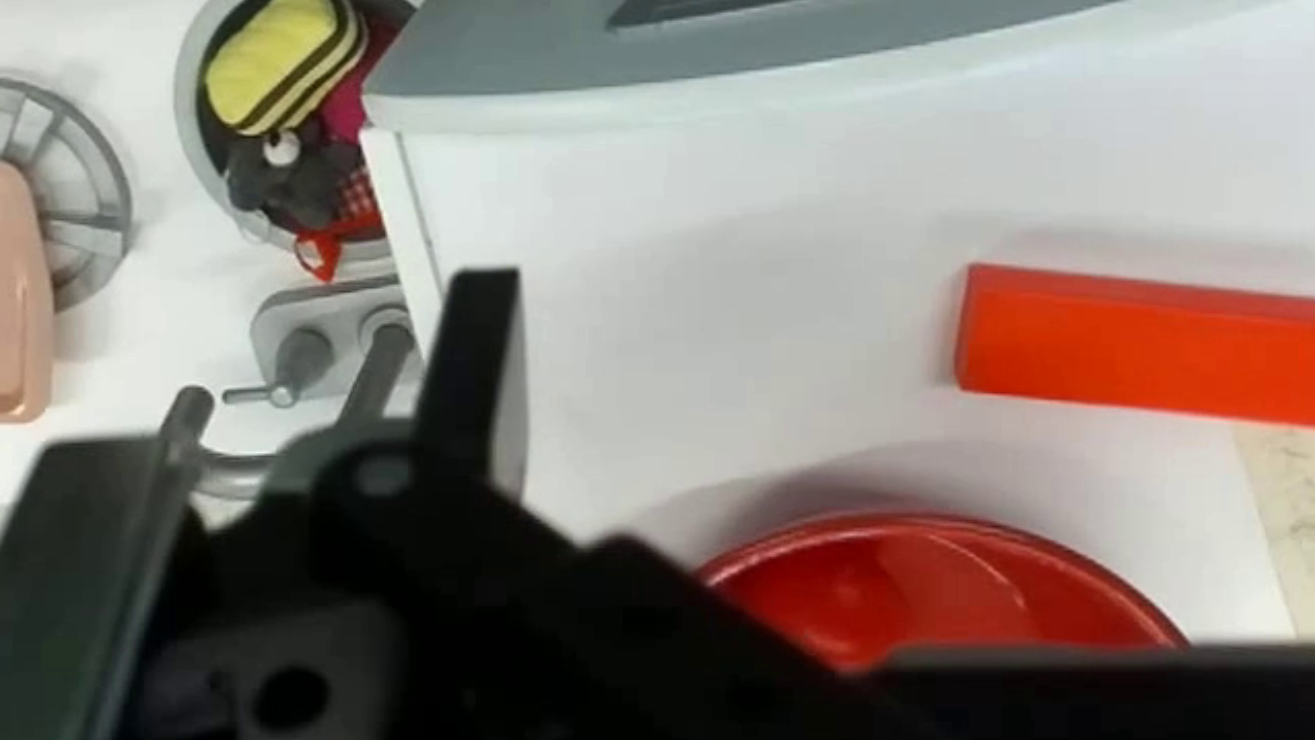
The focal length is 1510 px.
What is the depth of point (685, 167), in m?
0.37
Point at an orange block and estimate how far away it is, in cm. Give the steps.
Location: (1079, 339)
Edges: (1145, 407), (1158, 282)
Span in pixels = sqrt((1158 - 1145)^2 + (407 - 282)^2) = 126 px
Real span: about 3.1 cm
Depth = focal length * real span / span in pixels = 1510 * 3.1 / 126 = 37.2 cm
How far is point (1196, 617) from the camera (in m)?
0.40
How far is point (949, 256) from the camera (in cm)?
37.4
